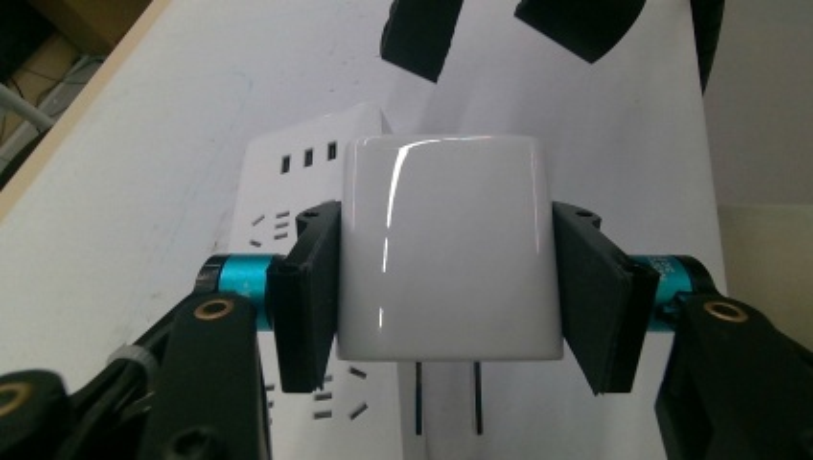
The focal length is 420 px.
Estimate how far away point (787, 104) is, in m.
0.877
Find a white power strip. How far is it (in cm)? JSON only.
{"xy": [346, 422], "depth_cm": 15.1}
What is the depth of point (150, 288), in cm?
25.7
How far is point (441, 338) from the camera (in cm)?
7.5
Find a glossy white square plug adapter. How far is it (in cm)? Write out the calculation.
Position in the image: (449, 296)
Opposite edges: (449, 137), (449, 359)
Size in pixels = 359 − 137 = 222 px
True size ≈ 4.4 cm
Distance = focal length × true size ÷ size in pixels = 420 × 4.4 ÷ 222 = 8.3 cm
